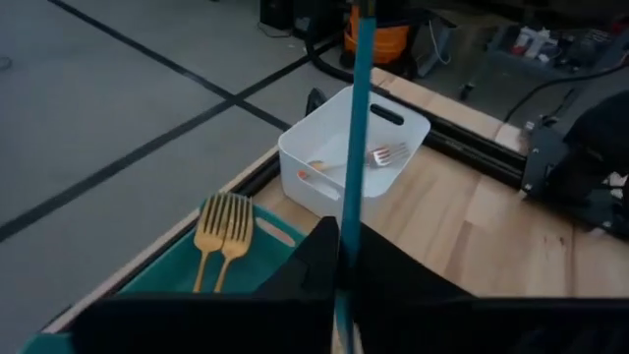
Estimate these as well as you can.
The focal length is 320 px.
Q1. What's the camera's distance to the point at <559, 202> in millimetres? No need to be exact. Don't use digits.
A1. four hundred fifty-seven millimetres

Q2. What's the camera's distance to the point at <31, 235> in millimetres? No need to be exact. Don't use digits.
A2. one thousand one hundred eighty-seven millimetres

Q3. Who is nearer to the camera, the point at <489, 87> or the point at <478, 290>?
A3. the point at <478, 290>

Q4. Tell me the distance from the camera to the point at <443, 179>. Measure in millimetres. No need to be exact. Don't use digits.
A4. four hundred eighty-eight millimetres

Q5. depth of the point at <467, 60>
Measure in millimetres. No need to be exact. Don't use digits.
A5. two thousand seven hundred ninety-two millimetres

